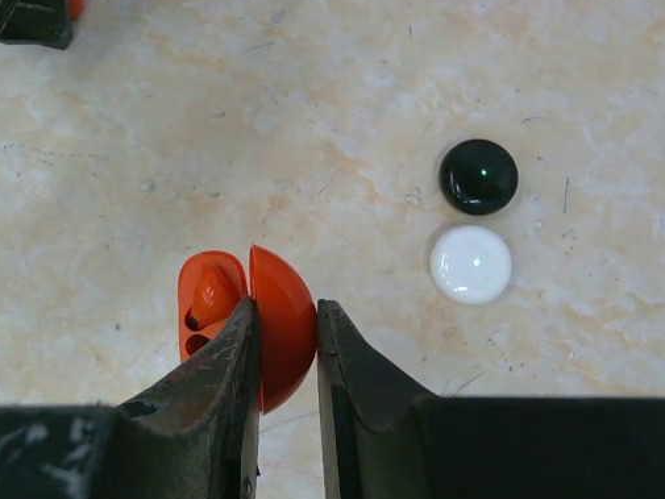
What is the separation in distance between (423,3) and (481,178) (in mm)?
136

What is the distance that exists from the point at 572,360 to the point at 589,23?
0.234 m

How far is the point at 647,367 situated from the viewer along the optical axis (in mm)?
333

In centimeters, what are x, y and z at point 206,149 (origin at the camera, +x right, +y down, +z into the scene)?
(-8.2, -6.5, 33.1)

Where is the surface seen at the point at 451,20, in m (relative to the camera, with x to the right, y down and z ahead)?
(0.082, -0.159, 0.357)

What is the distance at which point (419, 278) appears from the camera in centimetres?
32.9

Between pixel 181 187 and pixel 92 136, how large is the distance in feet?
0.223

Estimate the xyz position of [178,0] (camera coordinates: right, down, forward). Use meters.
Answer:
(-0.106, -0.171, 0.344)

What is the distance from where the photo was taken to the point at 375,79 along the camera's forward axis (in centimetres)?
34.7

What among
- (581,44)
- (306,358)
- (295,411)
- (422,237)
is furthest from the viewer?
(581,44)

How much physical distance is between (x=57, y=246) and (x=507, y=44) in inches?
12.93

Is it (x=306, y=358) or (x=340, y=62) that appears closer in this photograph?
(x=306, y=358)

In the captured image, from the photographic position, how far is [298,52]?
1.133ft

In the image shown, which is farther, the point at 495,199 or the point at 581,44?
the point at 581,44

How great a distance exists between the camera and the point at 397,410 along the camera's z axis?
2.93 inches

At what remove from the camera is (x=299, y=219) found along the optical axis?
329 mm

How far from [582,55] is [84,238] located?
14.03 inches

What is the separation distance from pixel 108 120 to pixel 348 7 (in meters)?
0.180

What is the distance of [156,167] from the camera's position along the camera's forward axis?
1.071ft

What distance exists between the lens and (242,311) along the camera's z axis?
13.0 cm

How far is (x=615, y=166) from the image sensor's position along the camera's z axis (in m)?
0.351

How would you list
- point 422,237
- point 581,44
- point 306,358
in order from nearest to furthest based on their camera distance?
point 306,358 < point 422,237 < point 581,44

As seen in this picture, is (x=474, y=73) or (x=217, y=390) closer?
(x=217, y=390)
